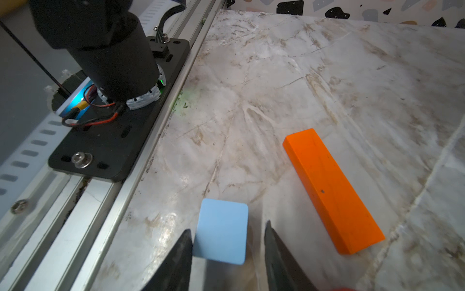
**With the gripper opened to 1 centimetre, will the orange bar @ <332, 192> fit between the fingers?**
No

